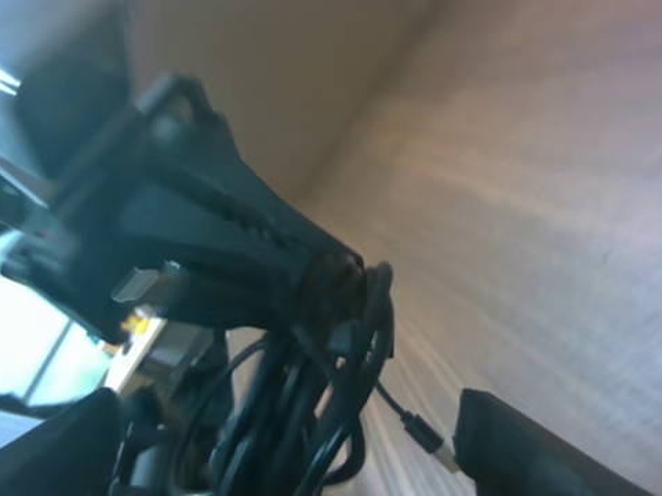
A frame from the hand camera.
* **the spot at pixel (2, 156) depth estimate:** 5 in
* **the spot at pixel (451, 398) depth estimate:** 13 in
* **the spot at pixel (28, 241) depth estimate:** 5 in
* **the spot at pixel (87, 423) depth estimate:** 3 in
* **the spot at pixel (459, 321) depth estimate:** 15 in
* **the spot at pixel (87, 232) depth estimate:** 5 in
